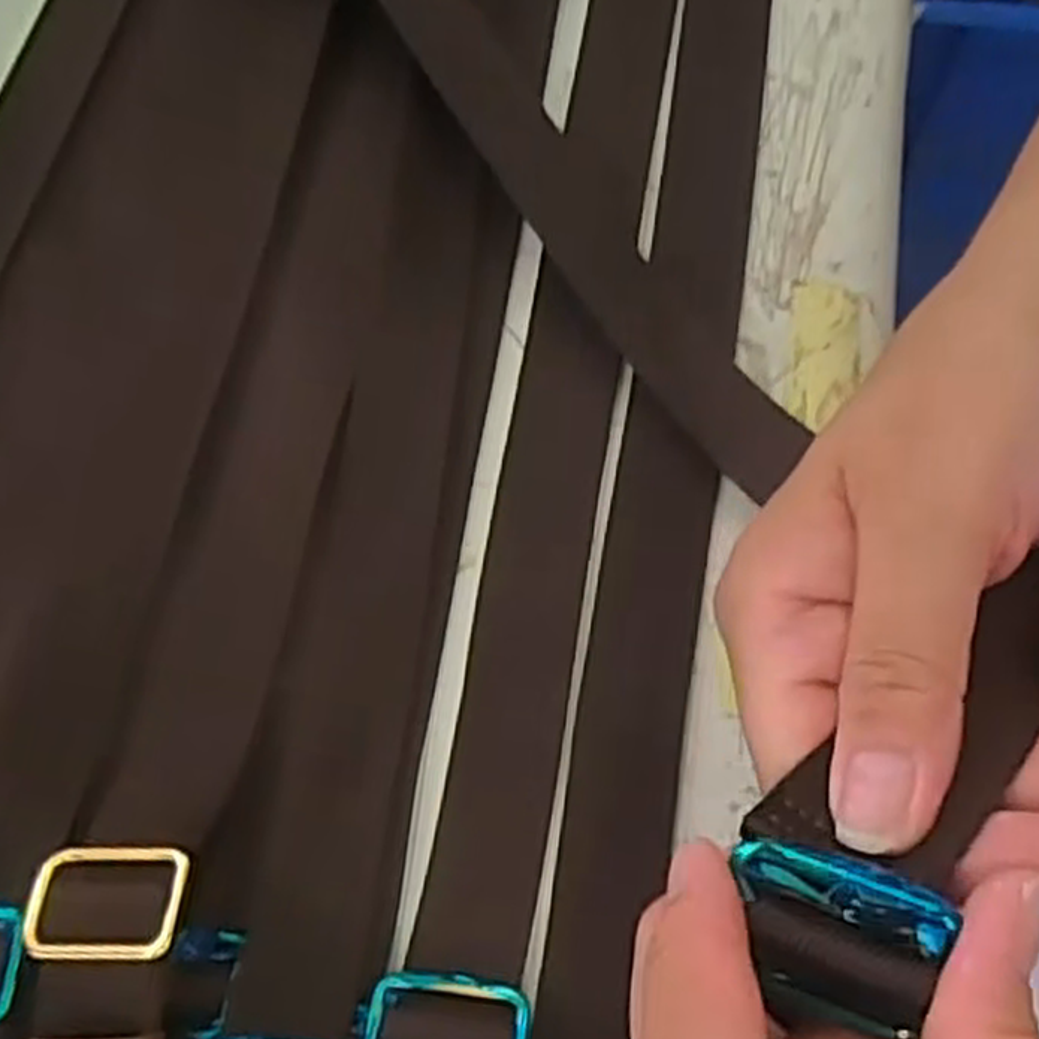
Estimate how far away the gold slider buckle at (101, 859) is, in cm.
31.2
